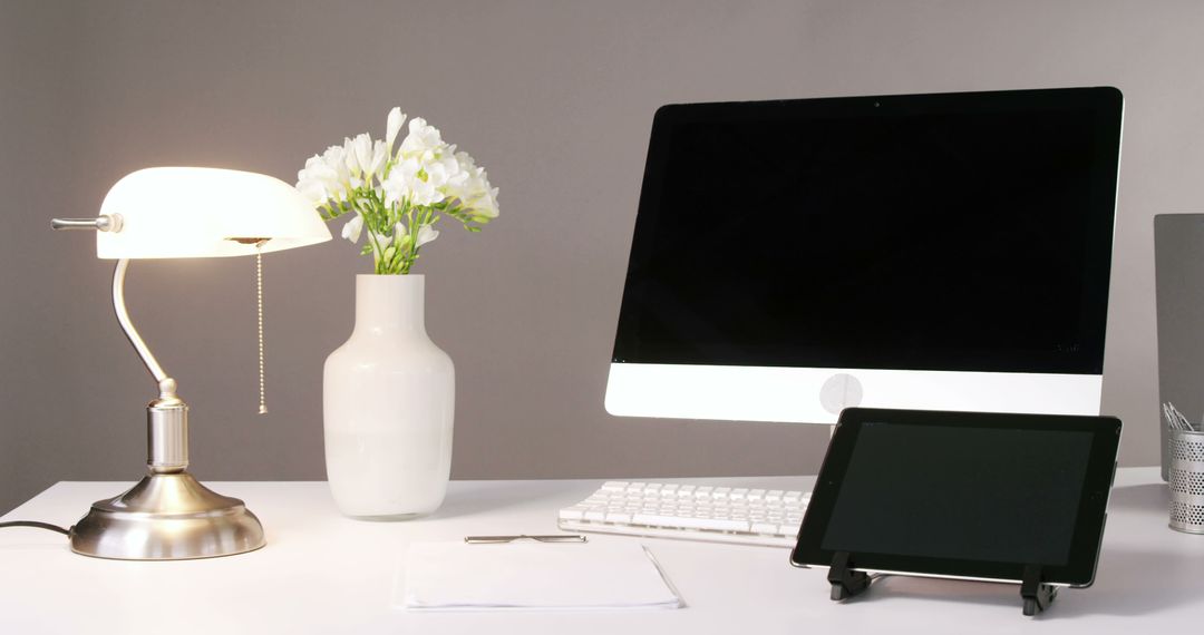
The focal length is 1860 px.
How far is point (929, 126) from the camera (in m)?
1.878
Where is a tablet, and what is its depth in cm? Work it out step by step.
Pixel: (962, 495)
Endpoints: (811, 501), (1109, 489)
Size in the image = √((1109 - 811)² + (501 - 489)²) = 298 px
Physical size ≈ 24.7 cm
Distance = focal length × physical size / size in the image = 1860 × 24.7 / 298 = 154.2 cm
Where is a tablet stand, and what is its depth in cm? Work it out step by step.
Pixel: (862, 579)
Endpoints: (828, 575), (1055, 592)
Size in the image = √((1055 - 828)² + (592 - 575)²) = 228 px
Physical size ≈ 18.1 cm
Distance = focal length × physical size / size in the image = 1860 × 18.1 / 228 = 147.7 cm
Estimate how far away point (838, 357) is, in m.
1.836
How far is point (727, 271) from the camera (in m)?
1.902
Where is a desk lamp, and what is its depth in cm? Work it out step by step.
Pixel: (171, 236)
Endpoints: (156, 557), (200, 167)
Size in the image = √((200 - 156)² + (557 - 167)²) = 392 px
Physical size ≈ 35.4 cm
Distance = focal length × physical size / size in the image = 1860 × 35.4 / 392 = 168.0 cm
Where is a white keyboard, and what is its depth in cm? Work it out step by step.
Pixel: (690, 513)
Endpoints: (560, 510), (800, 517)
Size in the image = √((800 - 560)² + (517 - 510)²) = 240 px
Physical size ≈ 22.4 cm
Distance = focal length × physical size / size in the image = 1860 × 22.4 / 240 = 173.6 cm
